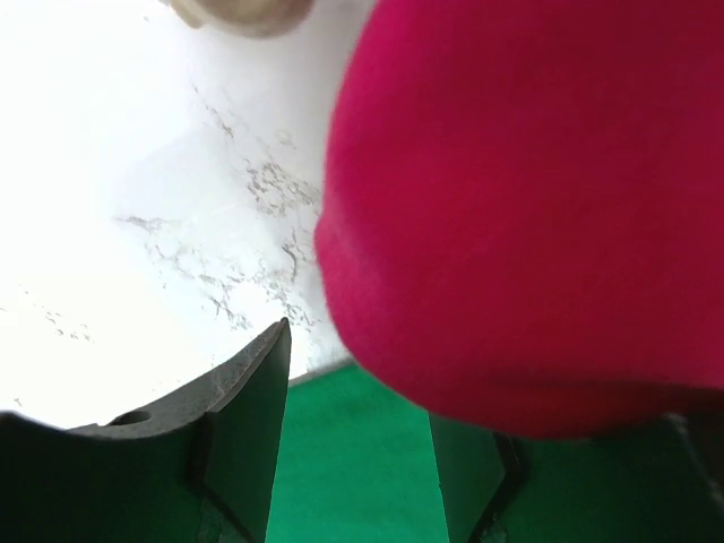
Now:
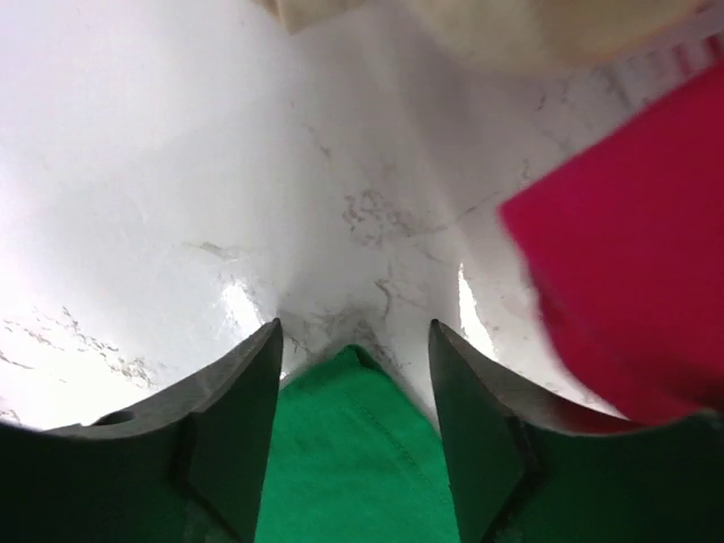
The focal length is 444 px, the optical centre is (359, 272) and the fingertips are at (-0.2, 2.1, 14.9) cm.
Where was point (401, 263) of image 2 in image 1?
[302, 228]
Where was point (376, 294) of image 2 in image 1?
[284, 258]
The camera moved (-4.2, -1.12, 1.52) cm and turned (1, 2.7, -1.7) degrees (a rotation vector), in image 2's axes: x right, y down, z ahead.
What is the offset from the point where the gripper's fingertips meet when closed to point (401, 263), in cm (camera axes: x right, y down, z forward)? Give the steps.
In image 1: (302, 228)
Lens distortion: small
Corrected for the turn = (302, 228) rotated by (-1, -2.7, 1.7) degrees = (282, 234)
Shift in x = 282 - 401 = -119 px
Pixels from centre = 282 - 359 = -77 px
Depth = (focal length * move right - pixels from centre * move ahead) / shift = (444 * (-4.2) - (-77) * 1.52) / (-119) = (-1864.8 - (-117.04)) / (-119) = -1747.76 / (-119) = 14.7 cm
Right of the camera = (x - centre x) * depth / focal length = (401 - 359) * 14.7 / 444 = 1.4 cm
Down from the camera = (y - centre y) * depth / focal length = (263 - 272) * 14.7 / 444 = -0.3 cm
From the fingertips = (right, down, depth) - fingertips = (1.4, -0.3, 14.7) - (-0.2, 2.1, 14.9) = (1.6, -2.4, -0.2) cm
Would the fingertips close on that exact spot? no
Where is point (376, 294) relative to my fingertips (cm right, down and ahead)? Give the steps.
In image 1: (284, 258)
Lens distortion: small
Corrected for the turn = (284, 258) rotated by (-1, -2.7, 1.7) degrees = (263, 263)
Shift in x = 263 - 376 = -113 px
Pixels from centre = 263 - 359 = -96 px
Depth = (focal length * move right - pixels from centre * move ahead) / shift = (444 * (-4.2) - (-96) * 1.52) / (-113) = (-1864.8 - (-145.92)) / (-113) = -1718.88 / (-113) = 15.2 cm
Right of the camera = (x - centre x) * depth / focal length = (376 - 359) * 15.2 / 444 = 0.6 cm
Down from the camera = (y - centre y) * depth / focal length = (294 - 272) * 15.2 / 444 = 0.8 cm
From the fingertips = (right, down, depth) - fingertips = (0.6, 0.8, 15.2) - (-0.2, 2.1, 14.9) = (0.8, -1.3, 0.3) cm
Would the fingertips close on that exact spot? maybe
